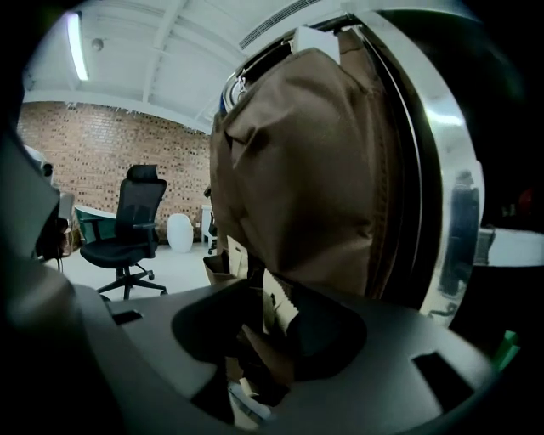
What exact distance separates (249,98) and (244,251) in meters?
0.159

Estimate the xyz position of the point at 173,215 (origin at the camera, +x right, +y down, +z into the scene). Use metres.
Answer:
(-1.715, -0.024, 1.930)

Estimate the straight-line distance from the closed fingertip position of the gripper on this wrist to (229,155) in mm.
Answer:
117

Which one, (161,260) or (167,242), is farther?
(167,242)

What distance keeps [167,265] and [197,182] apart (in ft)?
5.528

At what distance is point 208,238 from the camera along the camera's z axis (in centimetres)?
226.5

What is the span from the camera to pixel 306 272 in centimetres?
9.9

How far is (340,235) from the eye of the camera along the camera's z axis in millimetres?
70

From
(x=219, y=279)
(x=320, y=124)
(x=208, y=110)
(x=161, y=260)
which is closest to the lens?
(x=320, y=124)

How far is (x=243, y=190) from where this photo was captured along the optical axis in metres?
0.107

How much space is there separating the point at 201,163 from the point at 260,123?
2895mm

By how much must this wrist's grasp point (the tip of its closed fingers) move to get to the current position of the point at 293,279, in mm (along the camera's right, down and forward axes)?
(27, 4, 4)

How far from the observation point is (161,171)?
181.1 centimetres

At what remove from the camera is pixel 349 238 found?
0.221 ft

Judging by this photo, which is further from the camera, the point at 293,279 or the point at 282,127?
the point at 293,279

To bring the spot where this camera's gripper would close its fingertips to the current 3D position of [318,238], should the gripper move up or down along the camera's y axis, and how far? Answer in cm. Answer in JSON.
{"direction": "up", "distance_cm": 3.9}

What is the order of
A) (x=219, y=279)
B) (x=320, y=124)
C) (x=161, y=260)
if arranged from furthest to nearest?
(x=161, y=260), (x=219, y=279), (x=320, y=124)

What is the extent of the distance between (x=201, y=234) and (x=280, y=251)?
2.809 m

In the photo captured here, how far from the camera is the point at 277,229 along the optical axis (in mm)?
93

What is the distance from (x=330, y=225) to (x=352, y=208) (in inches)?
0.64

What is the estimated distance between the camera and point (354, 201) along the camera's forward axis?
0.191 ft

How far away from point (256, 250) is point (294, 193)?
97mm

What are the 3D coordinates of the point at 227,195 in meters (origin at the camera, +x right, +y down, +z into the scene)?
(-0.052, -0.024, 0.145)

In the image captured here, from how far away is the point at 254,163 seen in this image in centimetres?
8.0

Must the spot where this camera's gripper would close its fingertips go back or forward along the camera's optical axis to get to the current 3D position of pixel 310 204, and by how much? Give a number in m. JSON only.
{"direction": "back", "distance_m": 0.036}

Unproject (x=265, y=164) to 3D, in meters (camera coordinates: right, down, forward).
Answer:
(-0.004, -0.032, 0.075)

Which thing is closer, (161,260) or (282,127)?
(282,127)
